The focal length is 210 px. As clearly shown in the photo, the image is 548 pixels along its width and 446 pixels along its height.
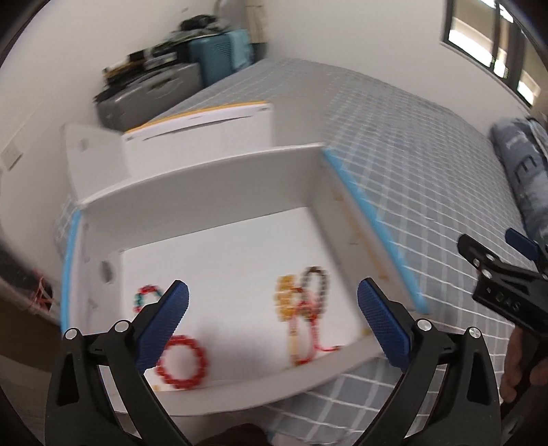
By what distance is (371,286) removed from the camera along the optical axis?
97mm

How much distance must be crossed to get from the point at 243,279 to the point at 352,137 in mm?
490

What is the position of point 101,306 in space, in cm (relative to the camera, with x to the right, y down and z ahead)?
(-21.4, 10.1, 18.4)

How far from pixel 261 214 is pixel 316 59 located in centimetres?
111.8

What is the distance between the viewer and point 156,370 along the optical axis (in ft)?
0.630

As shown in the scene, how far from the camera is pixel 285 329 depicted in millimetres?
238

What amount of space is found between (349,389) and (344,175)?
260mm

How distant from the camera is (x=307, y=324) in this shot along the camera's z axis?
0.793 ft

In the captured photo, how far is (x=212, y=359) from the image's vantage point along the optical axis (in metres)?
0.211

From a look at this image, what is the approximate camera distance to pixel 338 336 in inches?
9.14

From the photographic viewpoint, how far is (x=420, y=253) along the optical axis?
0.301 meters

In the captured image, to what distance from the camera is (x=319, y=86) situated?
2.495ft

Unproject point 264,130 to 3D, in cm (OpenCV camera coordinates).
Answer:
(-1.8, -21.3, 44.1)

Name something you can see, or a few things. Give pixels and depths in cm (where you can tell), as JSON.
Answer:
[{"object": "multicolour bead bracelet", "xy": [147, 297]}, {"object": "white open box", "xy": [206, 192], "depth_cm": 25.7}, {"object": "red bead bracelet", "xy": [182, 358]}]

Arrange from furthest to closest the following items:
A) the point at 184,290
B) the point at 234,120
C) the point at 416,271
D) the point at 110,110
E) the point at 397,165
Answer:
the point at 110,110 > the point at 397,165 > the point at 234,120 > the point at 416,271 > the point at 184,290

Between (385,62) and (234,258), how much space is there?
3.895 feet

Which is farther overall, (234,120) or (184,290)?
(234,120)

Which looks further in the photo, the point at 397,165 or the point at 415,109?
the point at 415,109
